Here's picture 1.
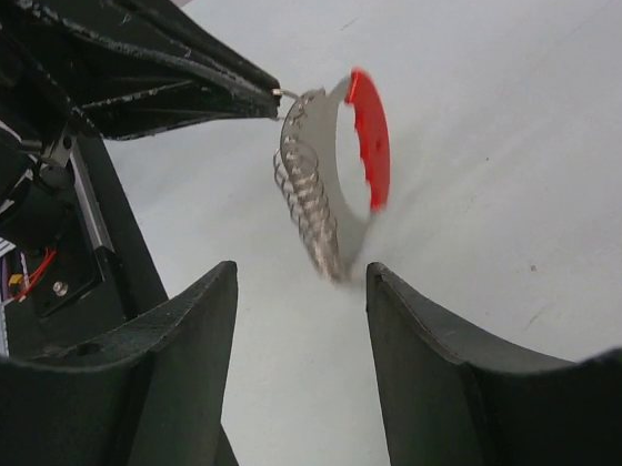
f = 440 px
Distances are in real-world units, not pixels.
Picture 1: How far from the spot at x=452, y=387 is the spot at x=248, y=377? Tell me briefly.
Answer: Best guess: 28.8 centimetres.
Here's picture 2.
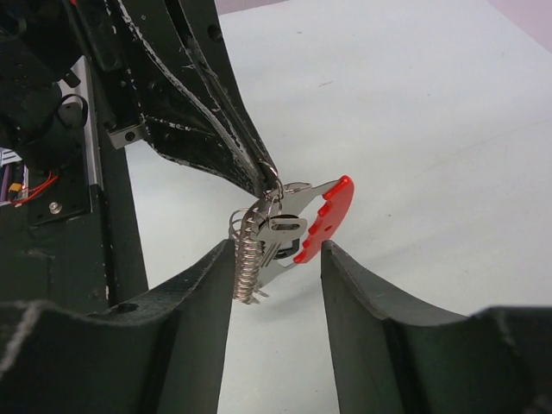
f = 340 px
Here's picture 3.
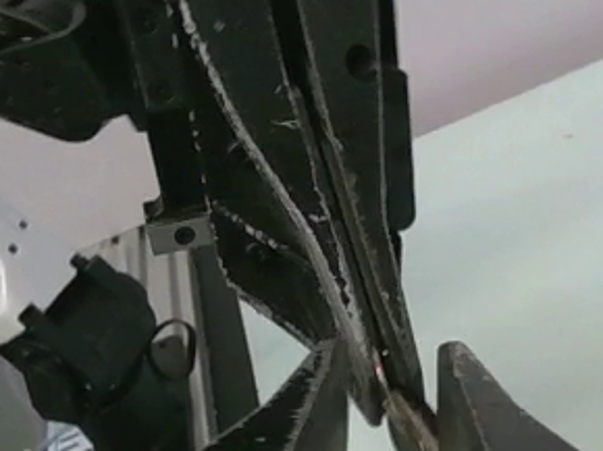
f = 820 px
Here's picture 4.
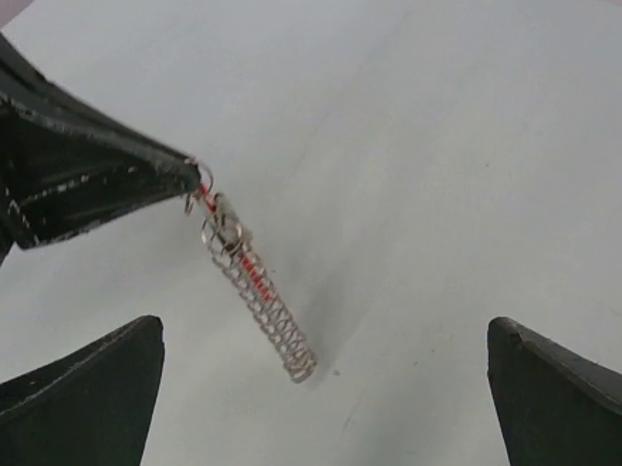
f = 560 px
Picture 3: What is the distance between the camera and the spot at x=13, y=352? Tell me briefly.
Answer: About 51.4 centimetres.
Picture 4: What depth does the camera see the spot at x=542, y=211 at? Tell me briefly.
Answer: That's 44.2 centimetres.
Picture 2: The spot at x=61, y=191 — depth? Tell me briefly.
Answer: The spot at x=61, y=191 sits about 41.6 centimetres away.
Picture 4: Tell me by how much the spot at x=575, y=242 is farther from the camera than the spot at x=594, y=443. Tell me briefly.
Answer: Around 33.8 centimetres, I think.
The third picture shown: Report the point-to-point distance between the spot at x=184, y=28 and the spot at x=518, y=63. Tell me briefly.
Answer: roughly 70.4 centimetres
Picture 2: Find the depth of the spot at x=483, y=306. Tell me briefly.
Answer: 35.1 centimetres, roughly.
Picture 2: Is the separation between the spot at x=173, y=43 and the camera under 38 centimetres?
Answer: yep
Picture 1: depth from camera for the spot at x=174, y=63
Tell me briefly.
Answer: Its depth is about 16.0 centimetres.
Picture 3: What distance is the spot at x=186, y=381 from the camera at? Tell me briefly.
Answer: About 61.2 centimetres from the camera.
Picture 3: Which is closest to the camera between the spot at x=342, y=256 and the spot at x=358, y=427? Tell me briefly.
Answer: The spot at x=342, y=256 is closer.
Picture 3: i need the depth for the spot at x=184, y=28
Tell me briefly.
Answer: Estimated at 19.0 centimetres.
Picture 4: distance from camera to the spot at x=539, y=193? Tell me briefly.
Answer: Around 45.1 centimetres.
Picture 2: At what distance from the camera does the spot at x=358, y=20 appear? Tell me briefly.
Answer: Around 60.7 centimetres.
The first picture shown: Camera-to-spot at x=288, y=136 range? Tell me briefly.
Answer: That's 20.5 centimetres.
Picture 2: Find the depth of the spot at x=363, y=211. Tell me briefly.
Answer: The depth is 41.0 centimetres.
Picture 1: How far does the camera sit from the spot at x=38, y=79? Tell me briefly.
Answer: I'd say 15.6 centimetres.
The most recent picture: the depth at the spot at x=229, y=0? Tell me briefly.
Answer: Maybe 64.1 centimetres.
